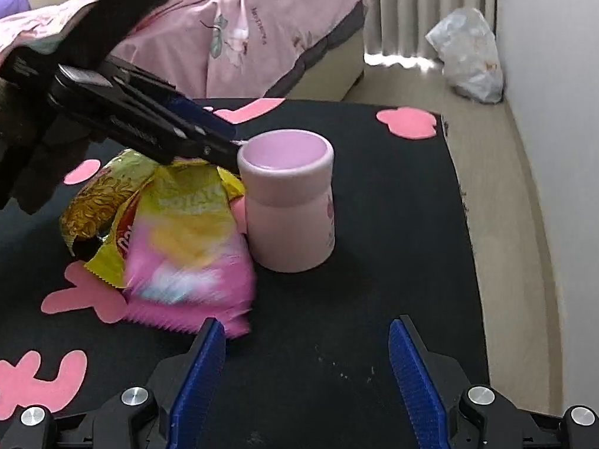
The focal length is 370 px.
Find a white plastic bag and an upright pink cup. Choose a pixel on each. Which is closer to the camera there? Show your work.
White plastic bag: pixel (467, 56), depth ≈ 137.4 cm
Upright pink cup: pixel (291, 204), depth ≈ 17.8 cm
Compare the depths: 17.8 < 137.4
Answer: upright pink cup
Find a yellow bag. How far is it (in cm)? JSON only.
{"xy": [188, 216], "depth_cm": 20.0}
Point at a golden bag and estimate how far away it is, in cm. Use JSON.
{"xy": [100, 204], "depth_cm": 21.9}
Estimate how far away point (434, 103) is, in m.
1.47
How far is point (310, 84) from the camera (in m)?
1.04
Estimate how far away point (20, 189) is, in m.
0.19
